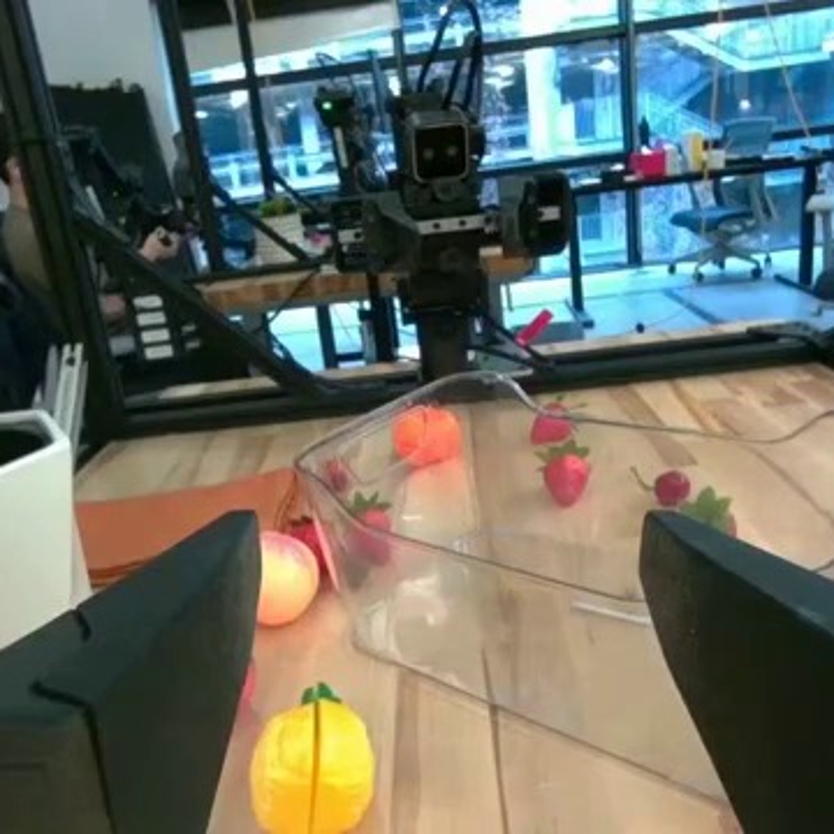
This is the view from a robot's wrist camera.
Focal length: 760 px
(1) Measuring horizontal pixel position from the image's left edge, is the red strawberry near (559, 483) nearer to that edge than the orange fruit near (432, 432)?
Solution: no
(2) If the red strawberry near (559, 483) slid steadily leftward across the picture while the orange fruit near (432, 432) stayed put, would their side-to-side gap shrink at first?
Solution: yes
